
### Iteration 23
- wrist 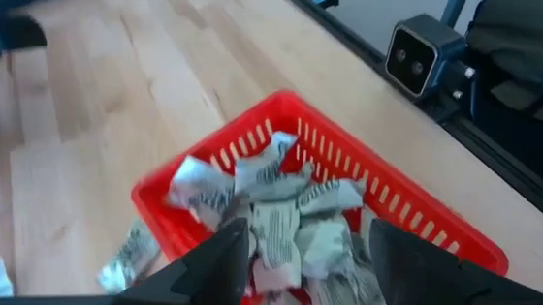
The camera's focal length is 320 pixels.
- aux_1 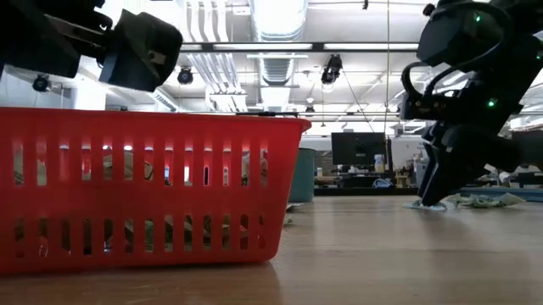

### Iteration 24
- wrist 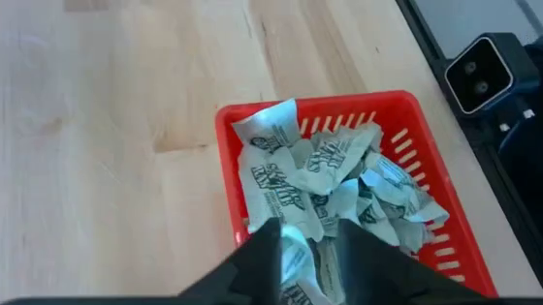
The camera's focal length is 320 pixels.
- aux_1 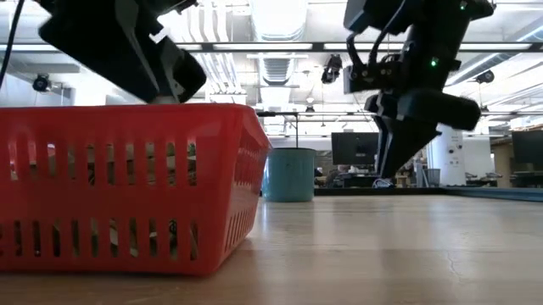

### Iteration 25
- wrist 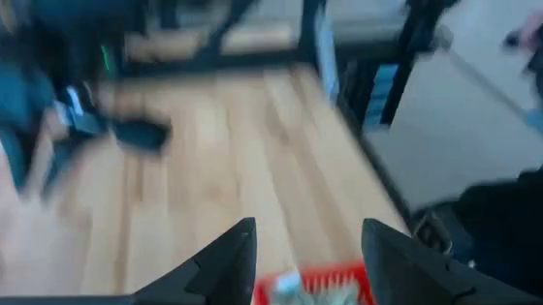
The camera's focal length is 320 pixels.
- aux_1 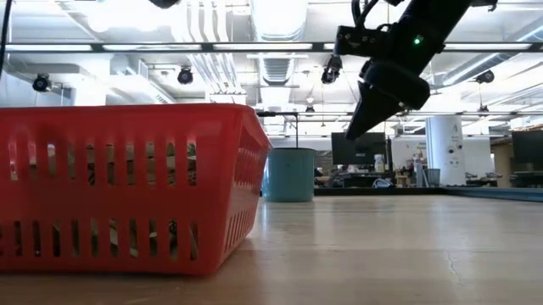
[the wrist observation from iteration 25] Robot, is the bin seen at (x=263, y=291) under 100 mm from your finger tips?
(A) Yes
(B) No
B
